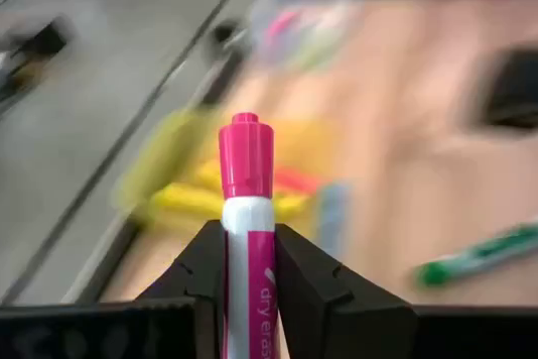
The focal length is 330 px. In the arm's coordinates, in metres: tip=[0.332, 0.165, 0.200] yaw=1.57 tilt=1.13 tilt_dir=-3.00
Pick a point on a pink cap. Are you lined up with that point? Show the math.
Pink cap: at (247, 158)
Going straight down, the gripper lands at: (252, 237)
Error right in the image ~ 0.005 m
Error up in the image ~ 0.009 m
Image right, in the arm's axes = (cos(yaw), sin(yaw)) = (cos(1.57), sin(1.57)) = (0.001, 1.000)
Image up, in the arm's axes = (-sin(yaw), cos(yaw)) = (-1.000, 0.001)
Move = error right * image right + error up * image up = 0.005 * (0.001, 1.000) + 0.009 * (-1.000, 0.001) = (-0.009, 0.005) m
New position = tip + move = (0.332, 0.165) + (-0.009, 0.005) = (0.323, 0.170) m
Length of the move = sqrt((-0.009)**2 + 0.005**2) = 0.010 m
Lined up (within 0.02 m)? 0.010 < 0.02, so yes
